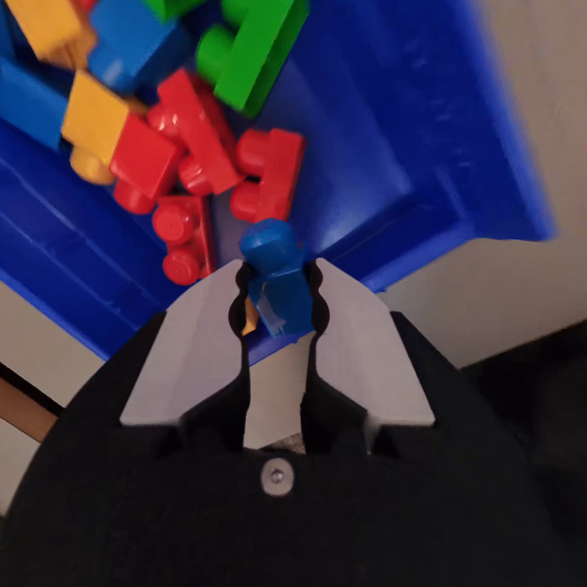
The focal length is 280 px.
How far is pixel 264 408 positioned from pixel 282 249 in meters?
0.244

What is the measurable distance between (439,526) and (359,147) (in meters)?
0.200

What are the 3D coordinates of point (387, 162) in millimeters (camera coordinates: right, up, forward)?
(65, 91, 194)

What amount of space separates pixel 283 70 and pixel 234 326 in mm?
169

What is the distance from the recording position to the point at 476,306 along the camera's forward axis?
250 millimetres

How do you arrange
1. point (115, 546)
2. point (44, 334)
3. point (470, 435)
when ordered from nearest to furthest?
point (115, 546), point (470, 435), point (44, 334)

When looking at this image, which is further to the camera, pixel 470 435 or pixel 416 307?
pixel 416 307

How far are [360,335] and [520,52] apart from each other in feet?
0.683

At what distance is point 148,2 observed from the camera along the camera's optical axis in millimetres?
124

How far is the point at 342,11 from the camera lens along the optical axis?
0.131 meters

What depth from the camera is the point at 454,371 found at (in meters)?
0.076

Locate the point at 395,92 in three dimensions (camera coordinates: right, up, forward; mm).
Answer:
(51, 101, 138)

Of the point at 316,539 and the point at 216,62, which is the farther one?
the point at 216,62

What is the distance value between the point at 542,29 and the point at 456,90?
0.125m

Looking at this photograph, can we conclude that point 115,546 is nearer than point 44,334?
Yes

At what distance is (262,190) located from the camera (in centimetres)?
17.0

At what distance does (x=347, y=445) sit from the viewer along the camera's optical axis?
5.8 cm

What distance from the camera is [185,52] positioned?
15.9 cm

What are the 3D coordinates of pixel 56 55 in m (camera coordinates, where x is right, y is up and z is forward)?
(-0.133, 0.133, 0.145)

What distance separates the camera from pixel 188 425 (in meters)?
0.062

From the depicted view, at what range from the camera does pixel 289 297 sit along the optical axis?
139mm

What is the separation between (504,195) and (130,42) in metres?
0.197

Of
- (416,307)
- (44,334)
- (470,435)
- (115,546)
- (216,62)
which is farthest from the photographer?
(44,334)
